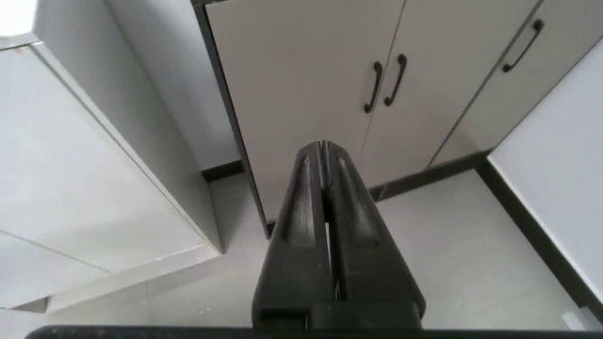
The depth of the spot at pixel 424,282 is 131.2cm.
